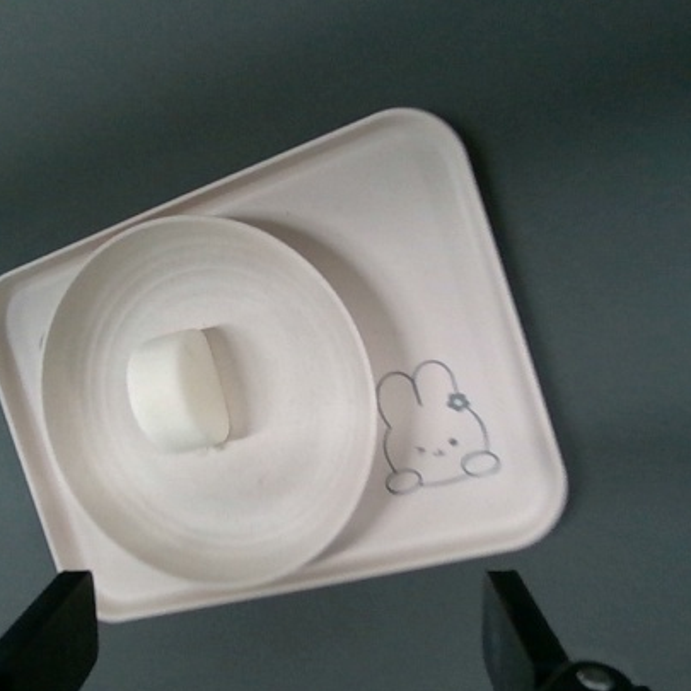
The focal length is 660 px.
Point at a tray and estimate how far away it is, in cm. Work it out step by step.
Location: (377, 203)
Opposite edges: (204, 188), (331, 583)
Size in the image = sqrt((331 - 204)^2 + (583 - 188)^2) = 415 px
Actual size ≈ 22.2 cm
Distance = focal length * actual size / size in the image = 660 * 22.2 / 415 = 35.3 cm
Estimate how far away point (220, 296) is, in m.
0.355
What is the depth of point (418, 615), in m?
0.347
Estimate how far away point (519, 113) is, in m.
0.302
